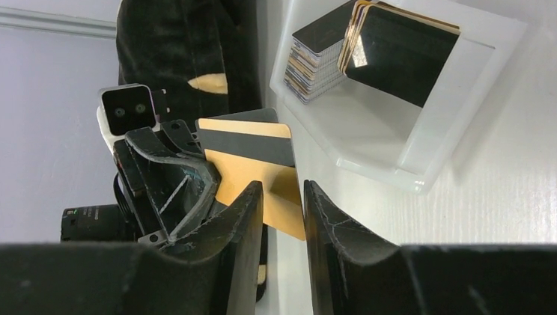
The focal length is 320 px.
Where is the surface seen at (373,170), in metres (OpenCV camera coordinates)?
(0.067, 0.009, 0.225)

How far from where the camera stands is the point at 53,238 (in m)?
0.673

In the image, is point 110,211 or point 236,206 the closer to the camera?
point 236,206

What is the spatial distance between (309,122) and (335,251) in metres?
0.204

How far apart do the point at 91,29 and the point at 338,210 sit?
0.764 metres

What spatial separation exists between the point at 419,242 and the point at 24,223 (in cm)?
73.3

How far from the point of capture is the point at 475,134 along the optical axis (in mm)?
218

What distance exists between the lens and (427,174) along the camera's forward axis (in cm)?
21.5

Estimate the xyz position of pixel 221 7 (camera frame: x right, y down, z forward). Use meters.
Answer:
(-0.090, -0.238, 0.507)

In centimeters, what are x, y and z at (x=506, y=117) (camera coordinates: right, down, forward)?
(14.4, -2.5, 19.9)

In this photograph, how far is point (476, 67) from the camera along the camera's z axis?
179mm

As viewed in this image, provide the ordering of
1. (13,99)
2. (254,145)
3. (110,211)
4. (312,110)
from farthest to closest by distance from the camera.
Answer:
(13,99), (110,211), (312,110), (254,145)

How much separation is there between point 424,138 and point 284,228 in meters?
0.117

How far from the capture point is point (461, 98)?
0.189m

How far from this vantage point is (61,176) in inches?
26.62

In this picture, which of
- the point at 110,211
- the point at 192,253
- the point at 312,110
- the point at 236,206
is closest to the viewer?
the point at 192,253

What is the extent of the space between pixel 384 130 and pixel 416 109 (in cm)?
3.2

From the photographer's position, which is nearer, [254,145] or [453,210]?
[254,145]

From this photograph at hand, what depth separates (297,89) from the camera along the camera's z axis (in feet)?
0.974

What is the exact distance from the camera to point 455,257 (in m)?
0.033

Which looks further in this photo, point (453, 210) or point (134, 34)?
point (134, 34)

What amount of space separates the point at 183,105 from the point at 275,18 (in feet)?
0.632

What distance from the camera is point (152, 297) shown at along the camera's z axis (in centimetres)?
3.6
